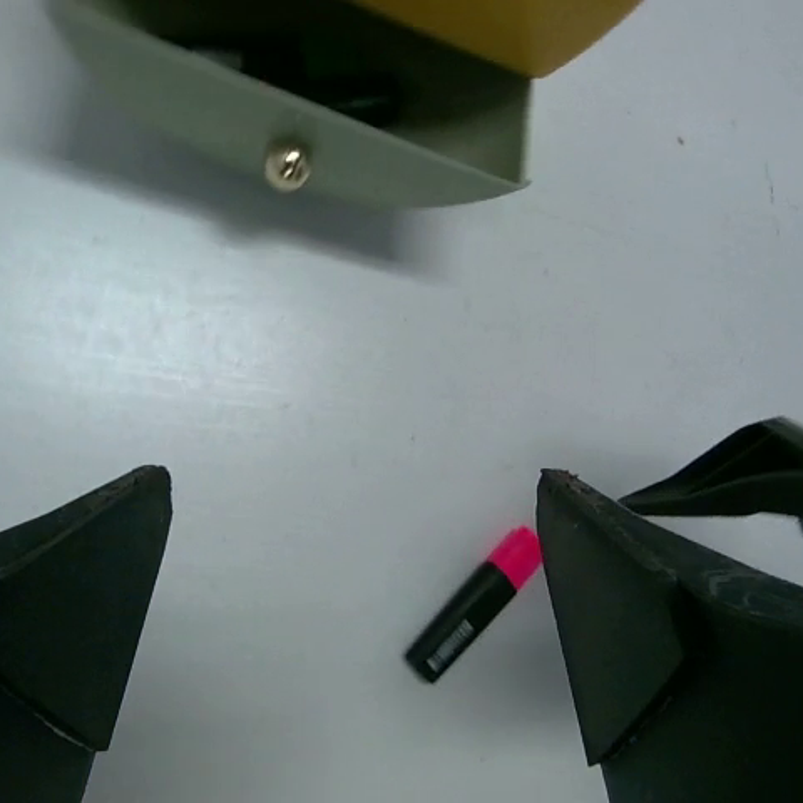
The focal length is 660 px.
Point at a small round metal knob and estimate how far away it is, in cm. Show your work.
Location: (288, 168)
Opposite edges: (287, 143), (287, 191)
Size in the image = 191 - 143 = 48 px
True size ~ 2.1 cm
Depth = focal length * true size / size in the image = 660 * 2.1 / 48 = 28.9 cm
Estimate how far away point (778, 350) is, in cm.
53.9
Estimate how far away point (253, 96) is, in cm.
26.6
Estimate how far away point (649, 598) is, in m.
0.087
